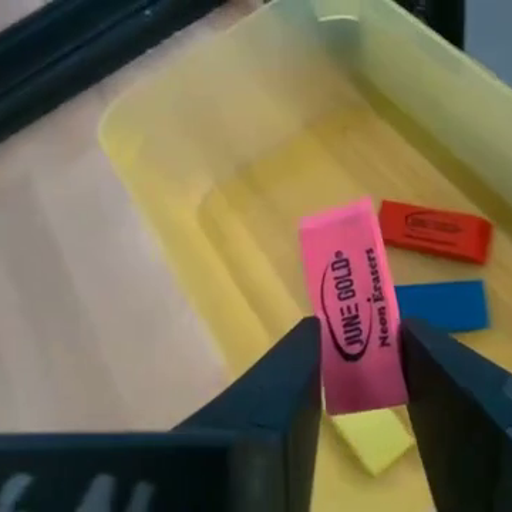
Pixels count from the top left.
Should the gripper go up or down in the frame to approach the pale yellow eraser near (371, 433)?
down
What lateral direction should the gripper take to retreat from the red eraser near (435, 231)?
left
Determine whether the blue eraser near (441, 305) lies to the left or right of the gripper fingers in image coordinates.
right
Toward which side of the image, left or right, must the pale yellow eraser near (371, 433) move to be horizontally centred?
left
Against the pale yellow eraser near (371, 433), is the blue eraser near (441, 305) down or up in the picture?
up
